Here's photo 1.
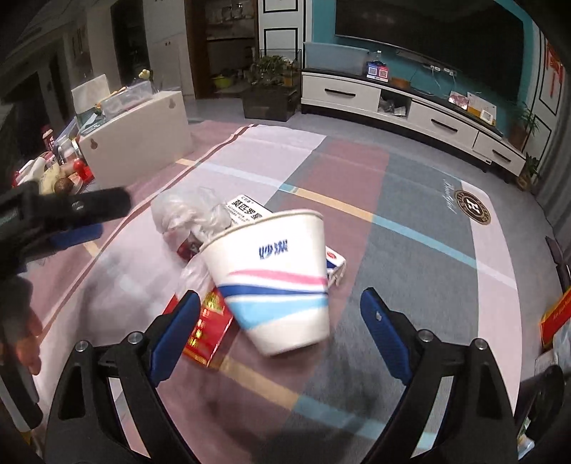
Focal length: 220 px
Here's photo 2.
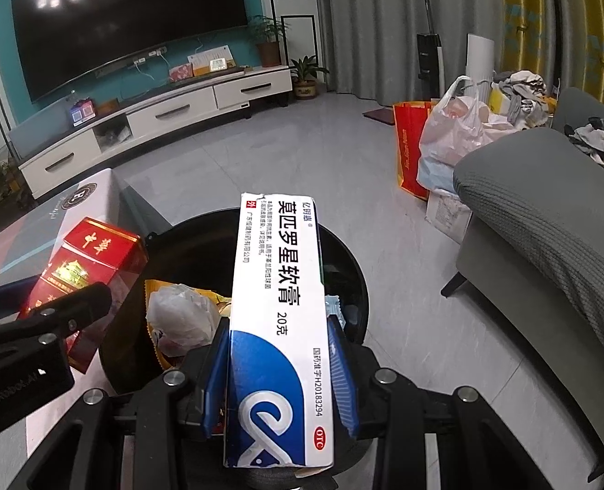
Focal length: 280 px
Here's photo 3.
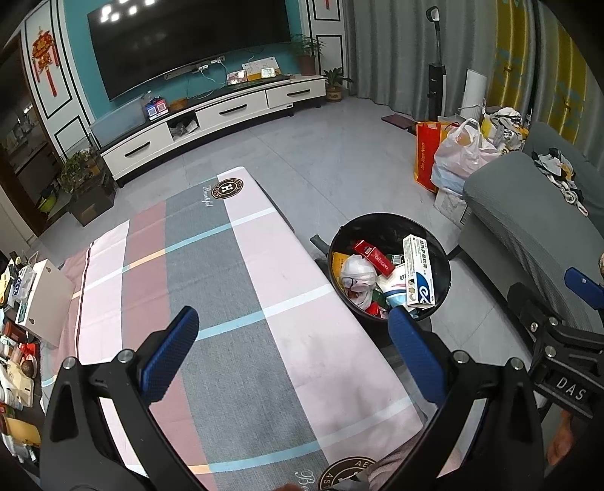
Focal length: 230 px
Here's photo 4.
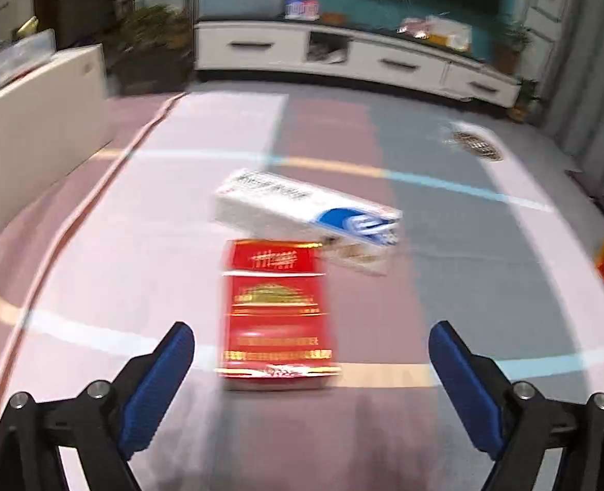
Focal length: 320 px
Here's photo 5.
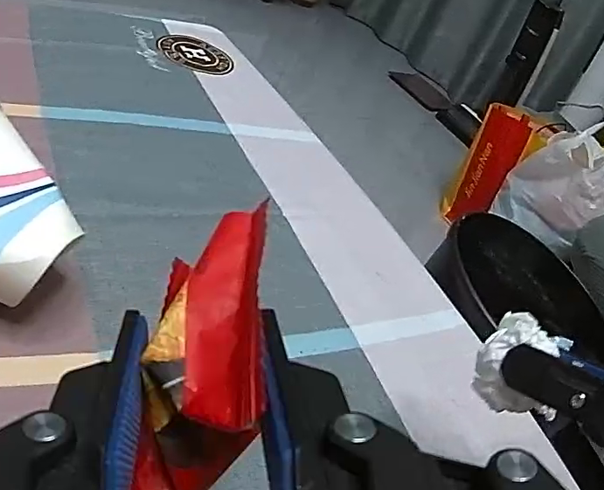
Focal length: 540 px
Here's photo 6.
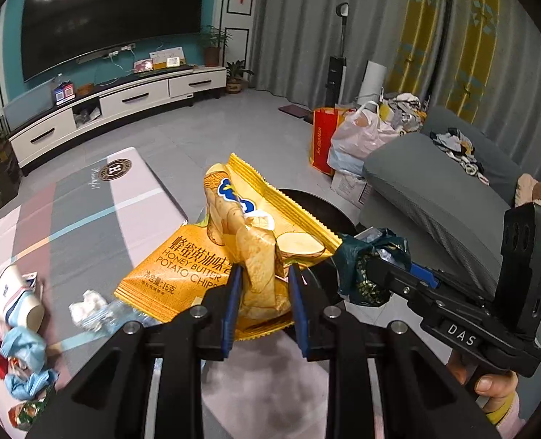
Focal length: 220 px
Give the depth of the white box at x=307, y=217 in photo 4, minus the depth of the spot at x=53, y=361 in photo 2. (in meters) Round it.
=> 0.16 meters
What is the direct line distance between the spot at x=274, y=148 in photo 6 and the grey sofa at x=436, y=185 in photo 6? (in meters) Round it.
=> Approximately 1.00 meters
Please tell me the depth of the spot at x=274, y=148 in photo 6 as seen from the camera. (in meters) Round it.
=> Approximately 1.36 meters
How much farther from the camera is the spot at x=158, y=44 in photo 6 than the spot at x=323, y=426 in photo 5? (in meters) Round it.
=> 1.24 meters
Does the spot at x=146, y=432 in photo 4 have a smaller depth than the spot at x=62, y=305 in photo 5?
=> Yes
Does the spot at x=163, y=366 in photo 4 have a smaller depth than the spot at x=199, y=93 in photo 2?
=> Yes
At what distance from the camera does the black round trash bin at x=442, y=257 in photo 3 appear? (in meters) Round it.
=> Approximately 0.36 meters
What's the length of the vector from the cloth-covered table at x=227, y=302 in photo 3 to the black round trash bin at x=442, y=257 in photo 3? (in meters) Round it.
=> Approximately 0.38 meters
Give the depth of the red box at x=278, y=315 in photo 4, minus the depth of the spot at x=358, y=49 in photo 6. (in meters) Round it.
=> -1.17 meters
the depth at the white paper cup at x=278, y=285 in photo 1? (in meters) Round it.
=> Approximately 0.13 meters
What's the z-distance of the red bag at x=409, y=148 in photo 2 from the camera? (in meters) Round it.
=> Approximately 0.93 meters
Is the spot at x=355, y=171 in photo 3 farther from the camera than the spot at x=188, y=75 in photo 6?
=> No
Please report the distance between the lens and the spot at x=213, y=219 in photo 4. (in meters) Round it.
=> Approximately 0.24 meters
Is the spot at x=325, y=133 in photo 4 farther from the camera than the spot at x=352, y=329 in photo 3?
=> Yes
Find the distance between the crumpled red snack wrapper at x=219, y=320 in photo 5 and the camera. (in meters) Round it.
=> Approximately 0.10 meters
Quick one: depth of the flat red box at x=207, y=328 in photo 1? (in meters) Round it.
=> Approximately 0.14 meters
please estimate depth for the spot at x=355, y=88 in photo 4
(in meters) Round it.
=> Approximately 1.67 meters
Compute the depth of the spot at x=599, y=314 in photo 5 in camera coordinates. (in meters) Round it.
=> Approximately 0.50 meters
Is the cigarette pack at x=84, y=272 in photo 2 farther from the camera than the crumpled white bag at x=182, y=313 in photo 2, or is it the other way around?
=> The crumpled white bag
